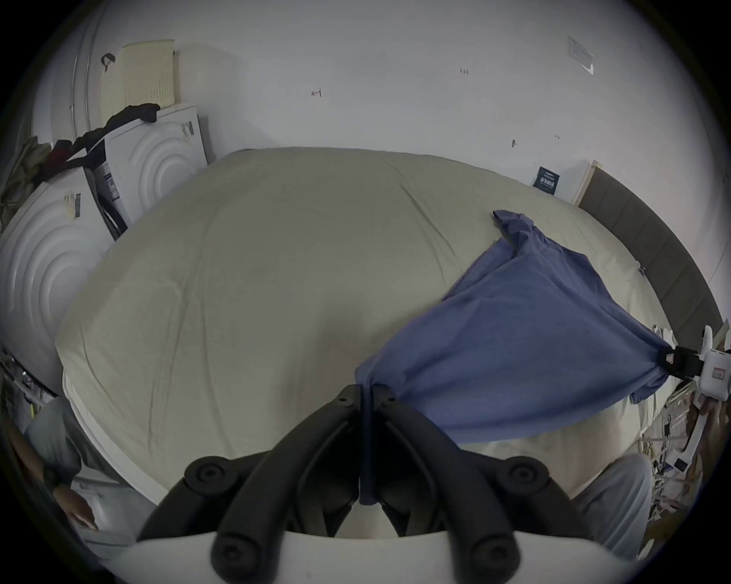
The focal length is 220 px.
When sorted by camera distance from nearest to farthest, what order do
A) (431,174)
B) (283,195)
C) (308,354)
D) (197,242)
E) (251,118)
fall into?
(308,354)
(197,242)
(283,195)
(431,174)
(251,118)

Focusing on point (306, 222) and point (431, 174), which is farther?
point (431, 174)

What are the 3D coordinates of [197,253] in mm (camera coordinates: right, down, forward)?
(-292, -69, 298)

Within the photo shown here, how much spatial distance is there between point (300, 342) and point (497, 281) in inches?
10.65

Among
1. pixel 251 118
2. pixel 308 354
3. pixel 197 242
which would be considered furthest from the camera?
pixel 251 118

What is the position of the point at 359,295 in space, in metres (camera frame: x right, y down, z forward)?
(-0.007, 0.003, 0.263)

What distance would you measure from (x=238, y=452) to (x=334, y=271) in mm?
239

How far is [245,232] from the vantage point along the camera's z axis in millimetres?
338

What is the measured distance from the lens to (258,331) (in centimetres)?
22.1

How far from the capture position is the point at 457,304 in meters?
0.236

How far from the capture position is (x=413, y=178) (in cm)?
55.0

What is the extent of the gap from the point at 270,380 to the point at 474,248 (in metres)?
0.364

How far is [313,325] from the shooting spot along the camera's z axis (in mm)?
232

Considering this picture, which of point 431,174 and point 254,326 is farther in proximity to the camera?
point 431,174

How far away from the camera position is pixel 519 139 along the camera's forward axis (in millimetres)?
728

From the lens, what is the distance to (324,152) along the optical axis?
71.7cm

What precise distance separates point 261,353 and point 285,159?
721 mm

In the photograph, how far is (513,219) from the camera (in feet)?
1.245

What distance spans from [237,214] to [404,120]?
2.818 ft

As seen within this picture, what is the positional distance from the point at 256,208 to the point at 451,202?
44.2 cm

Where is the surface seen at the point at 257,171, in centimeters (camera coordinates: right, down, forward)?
(-33.9, -38.3, 55.7)

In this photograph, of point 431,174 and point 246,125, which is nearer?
point 431,174

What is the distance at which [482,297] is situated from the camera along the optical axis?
254mm
